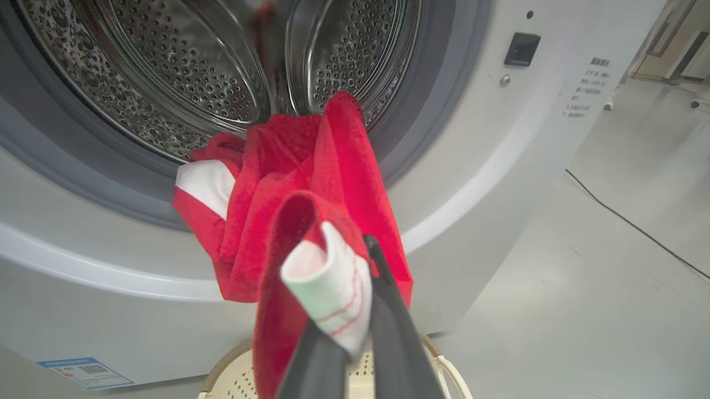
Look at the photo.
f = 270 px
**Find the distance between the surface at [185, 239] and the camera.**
I'd estimate 0.234 m.

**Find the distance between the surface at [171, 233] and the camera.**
I'd estimate 0.228 m.

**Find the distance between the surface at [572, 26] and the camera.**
I'd estimate 0.160 m.

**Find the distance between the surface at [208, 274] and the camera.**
I'd estimate 0.270 m.

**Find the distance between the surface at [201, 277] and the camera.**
I'd estimate 0.272 m.

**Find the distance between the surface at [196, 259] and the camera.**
I'd estimate 0.253 m.

